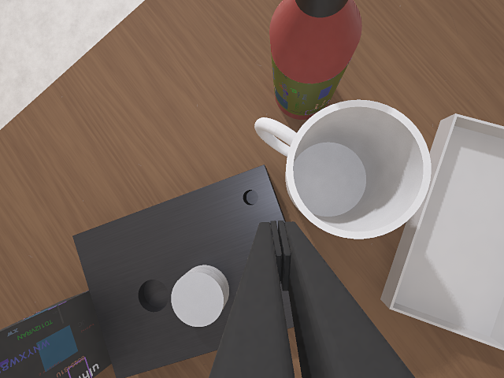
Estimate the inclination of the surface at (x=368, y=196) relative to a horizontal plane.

89°

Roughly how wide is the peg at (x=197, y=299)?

4.8 cm

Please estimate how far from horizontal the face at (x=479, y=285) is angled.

0°

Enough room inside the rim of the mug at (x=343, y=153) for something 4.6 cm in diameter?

yes

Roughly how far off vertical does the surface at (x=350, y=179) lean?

90°

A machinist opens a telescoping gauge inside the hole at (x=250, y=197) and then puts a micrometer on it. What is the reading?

1.5 cm

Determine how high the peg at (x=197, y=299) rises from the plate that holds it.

2.4 cm

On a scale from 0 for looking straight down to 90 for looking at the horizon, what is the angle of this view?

7°

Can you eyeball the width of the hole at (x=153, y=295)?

3.2 cm

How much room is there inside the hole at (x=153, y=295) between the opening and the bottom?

1.1 cm

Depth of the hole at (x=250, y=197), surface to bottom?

2.3 cm

